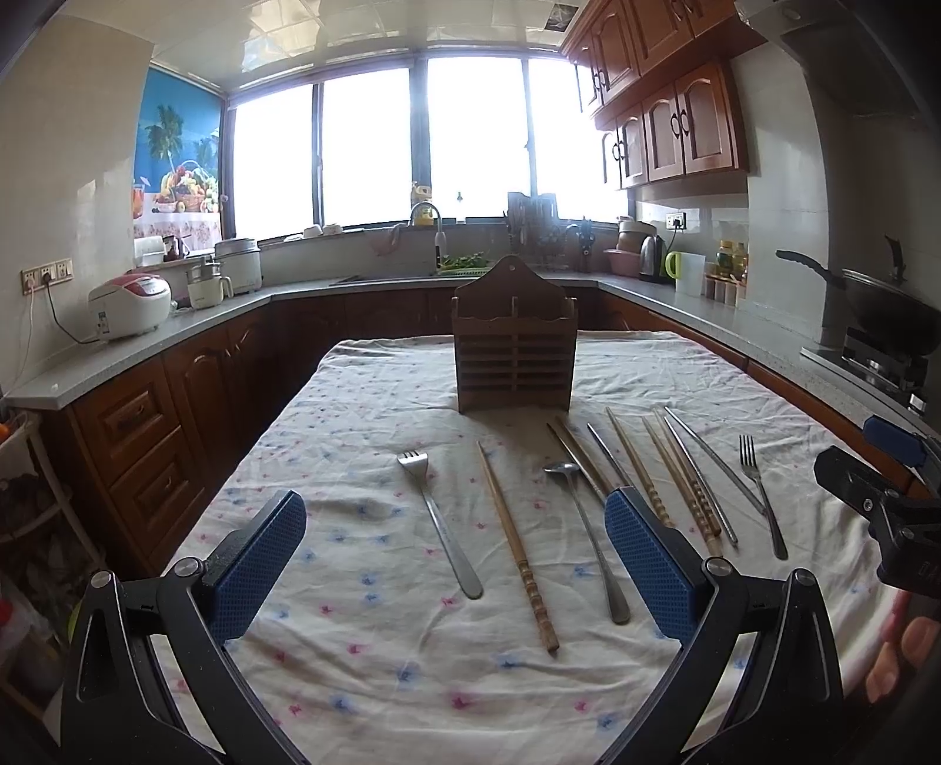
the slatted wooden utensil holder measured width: 14 cm.
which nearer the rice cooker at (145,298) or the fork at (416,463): The fork.
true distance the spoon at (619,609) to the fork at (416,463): 21 cm.
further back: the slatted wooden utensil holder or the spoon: The slatted wooden utensil holder.
